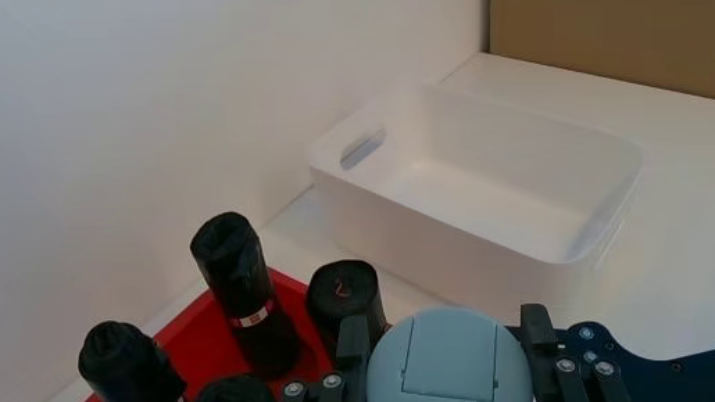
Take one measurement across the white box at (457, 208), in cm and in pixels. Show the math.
Physical size ≈ 21.8 cm
Endpoints: (428, 290), (496, 101)
Apparent size = √((496 - 428)² + (290 - 101)²) = 201 px
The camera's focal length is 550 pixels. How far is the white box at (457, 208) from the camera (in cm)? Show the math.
Distance = focal length · physical size / apparent size = 550 · 21.8 / 201 = 59.7 cm
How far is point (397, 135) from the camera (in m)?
0.667
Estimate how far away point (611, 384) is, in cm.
15.7
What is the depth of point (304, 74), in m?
0.631
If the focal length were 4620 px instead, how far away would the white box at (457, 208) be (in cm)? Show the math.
Distance = focal length · physical size / apparent size = 4620 · 21.8 / 201 = 501.1 cm
